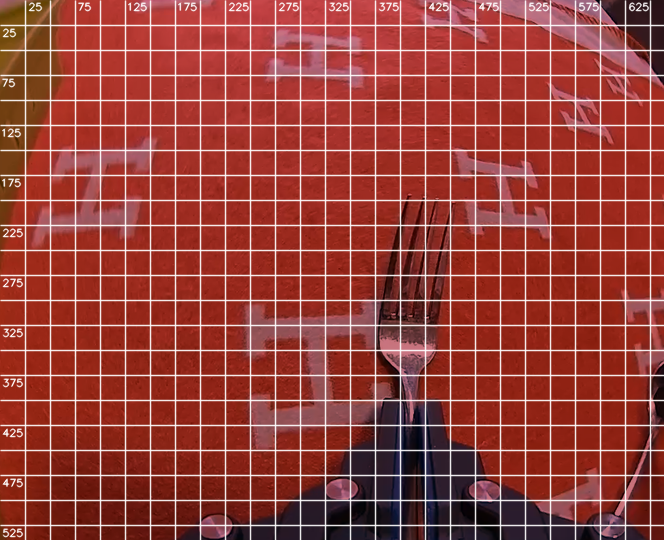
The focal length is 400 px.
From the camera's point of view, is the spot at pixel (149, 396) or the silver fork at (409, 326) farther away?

the silver fork at (409, 326)

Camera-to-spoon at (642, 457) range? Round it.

about 0.13 m

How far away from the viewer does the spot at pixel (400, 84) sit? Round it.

about 0.18 m

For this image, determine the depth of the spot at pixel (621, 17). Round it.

about 0.64 m

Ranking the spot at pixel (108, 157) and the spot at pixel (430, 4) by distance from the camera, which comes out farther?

the spot at pixel (430, 4)

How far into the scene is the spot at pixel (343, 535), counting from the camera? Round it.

about 0.07 m

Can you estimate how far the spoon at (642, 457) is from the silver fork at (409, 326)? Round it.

about 0.13 m

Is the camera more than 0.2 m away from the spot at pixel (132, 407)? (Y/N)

N

